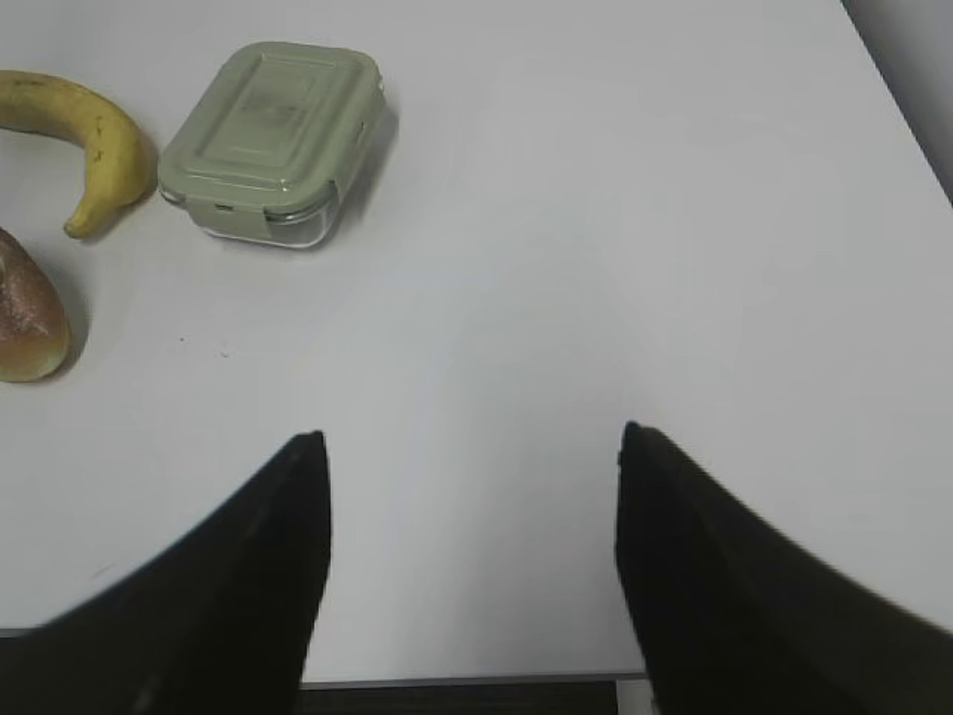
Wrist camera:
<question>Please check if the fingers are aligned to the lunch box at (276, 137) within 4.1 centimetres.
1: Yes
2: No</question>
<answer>2</answer>
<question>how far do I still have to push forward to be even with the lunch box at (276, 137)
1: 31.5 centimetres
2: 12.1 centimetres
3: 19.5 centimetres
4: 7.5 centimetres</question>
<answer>1</answer>
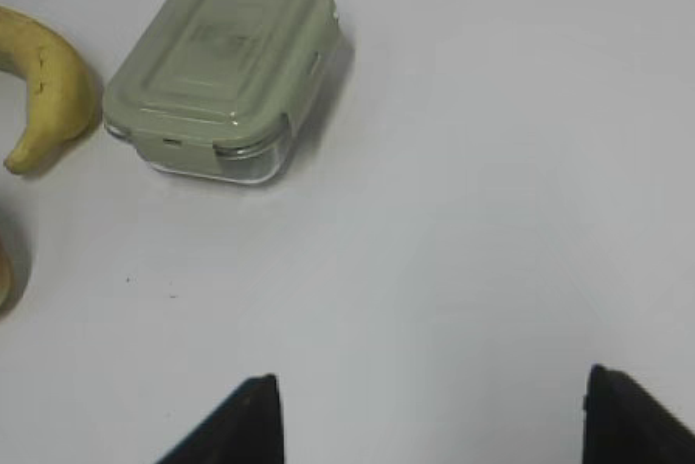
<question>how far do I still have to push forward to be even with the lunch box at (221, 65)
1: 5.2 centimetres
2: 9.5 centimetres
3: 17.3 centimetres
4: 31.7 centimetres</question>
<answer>4</answer>
